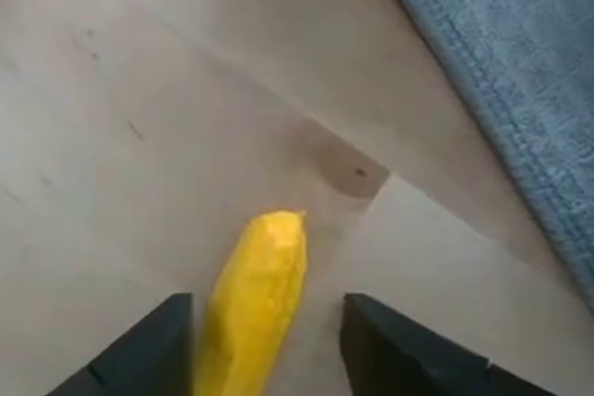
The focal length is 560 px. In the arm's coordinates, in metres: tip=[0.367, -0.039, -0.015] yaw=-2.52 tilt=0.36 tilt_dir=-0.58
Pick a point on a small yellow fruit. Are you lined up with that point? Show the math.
Small yellow fruit: pixel (257, 292)
Going straight down, the gripper lands at: (288, 306)
Offset right in the image ≈ -0.008 m
Offset up in the image ≈ 0.003 m
Image right, in the arm's axes = (cos(yaw), sin(yaw)) = (cos(-2.52), sin(-2.52)) = (-0.813, -0.582)
Image up, in the arm's axes = (-sin(yaw), cos(yaw)) = (0.582, -0.813)
Move = offset right * image right + offset up * image up = -0.008 * (-0.813, -0.582) + 0.003 * (0.582, -0.813) = (0.008, 0.002) m
New position = tip + move = (0.367, -0.039) + (0.008, 0.002) = (0.375, -0.037) m
Length of the move = sqrt(0.008^2 + 0.002^2) = 0.008 m
Lined up (within 0.02 m)? 0.008 < 0.02, so yes
